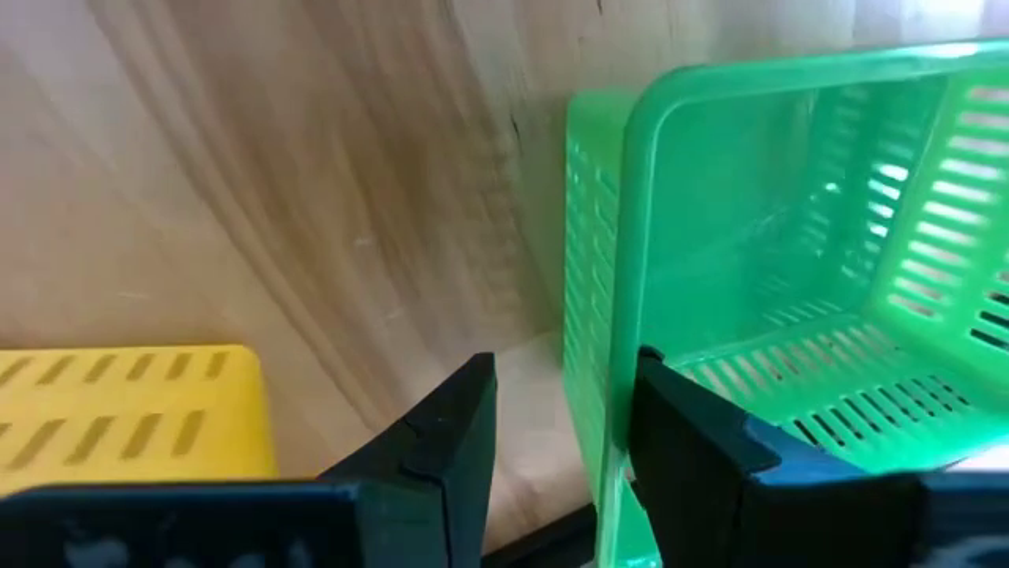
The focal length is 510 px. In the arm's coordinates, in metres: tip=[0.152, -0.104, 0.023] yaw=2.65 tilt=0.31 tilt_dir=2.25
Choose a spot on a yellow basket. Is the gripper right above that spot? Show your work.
Yellow basket: at (137, 412)
Going straight down, the gripper lands at: (510, 285)
Error right in the image ≈ -0.083 m
Error up in the image ≈ 0.000 m
Image right, in the arm's axes = (cos(yaw), sin(yaw)) = (cos(2.65), sin(2.65)) = (-0.882, 0.472)
Image up, in the arm's axes = (-sin(yaw), cos(yaw)) = (-0.472, -0.882)
Move = error right × image right + error up × image up = -0.083 × (-0.882, 0.472) + 0.000 × (-0.472, -0.882) = (0.073, -0.039) m
Target = tip + move = (0.152, -0.104) + (0.073, -0.039) = (0.225, -0.143) m
Distance to move = √(0.073² + (-0.039)²) = 0.083 m
Lined up (within 0.02 m)? 0.083 ≥ 0.02, so no
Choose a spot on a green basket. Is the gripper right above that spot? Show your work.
Green basket: at (790, 183)
Going straight down, the gripper lands at: (510, 285)
Error right in the image ≈ 0.092 m
Error up in the image ≈ 0.022 m
Image right, in the arm's axes = (cos(yaw), sin(yaw)) = (cos(2.65), sin(2.65)) = (-0.882, 0.472)
Image up, in the arm's axes = (-sin(yaw), cos(yaw)) = (-0.472, -0.882)
Move = error right × image right + error up × image up = 0.092 × (-0.882, 0.472) + 0.022 × (-0.472, -0.882) = (-0.092, 0.024) m
Target = tip + move = (0.152, -0.104) + (-0.092, 0.024) = (0.060, -0.080) m
Distance to move = √((-0.092)² + 0.024²) = 0.095 m
Lined up (within 0.02 m)? 0.095 ≥ 0.02, so no
